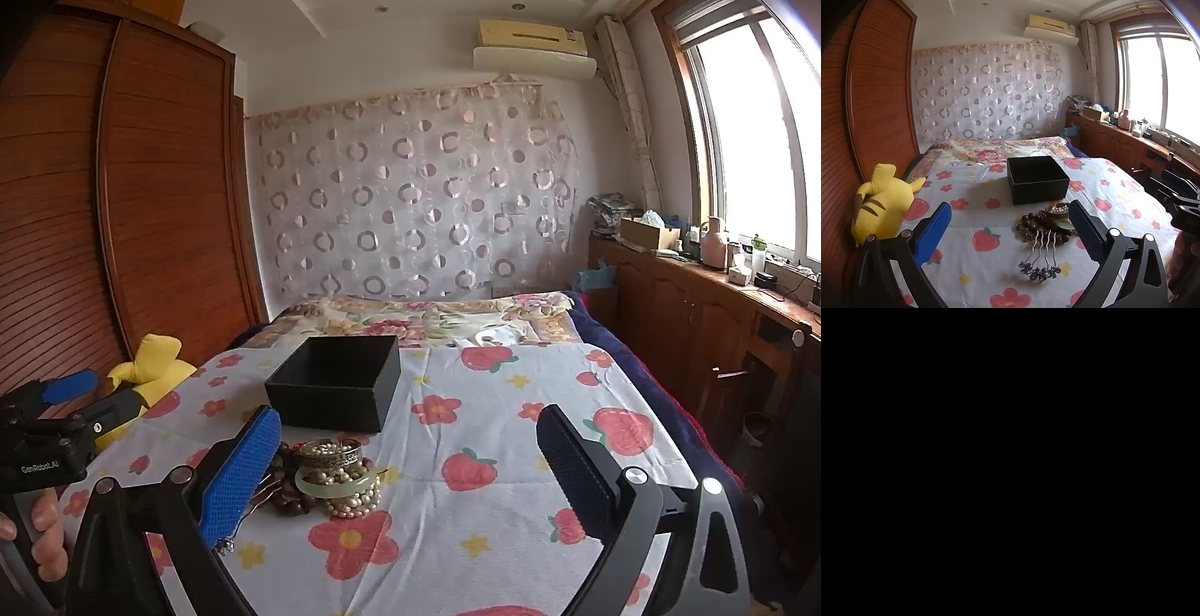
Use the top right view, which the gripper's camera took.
### I'd like the distance from the camera to the bed at x=973, y=266. Answer in centimetres. Round it. Reply in plain English.
From the lens, the bed at x=973, y=266 is about 18 centimetres away.

### Based on this photo, what's the distance between the bed at x=973, y=266 and the metal hair comb at x=1039, y=273? Answer in centimetres. Round it. Reply in plain English.
Measured point to point, the bed at x=973, y=266 and the metal hair comb at x=1039, y=273 are 10 centimetres apart.

### How far away from the viewer does the metal hair comb at x=1039, y=273 sit? Answer in centimetres. Round it. Reply in plain English.
The camera is separated from the metal hair comb at x=1039, y=273 by 16 centimetres.

### Check which of point x=1006, y=265 and point x=901, y=195 is farther from the camera. Reply in plain English.
Between point x=1006, y=265 and point x=901, y=195, the object deeper in the scene is point x=901, y=195.

### Give me the depth of point x=933, y=55. Answer in centimetres. Round it. Reply in plain English.
The depth of point x=933, y=55 is 148 centimetres.

### Check which of point x=1004, y=253 and point x=1076, y=74 is farther from the camera. Reply in plain English.
Given point x=1004, y=253 and point x=1076, y=74, the farther one from the lens is point x=1076, y=74.

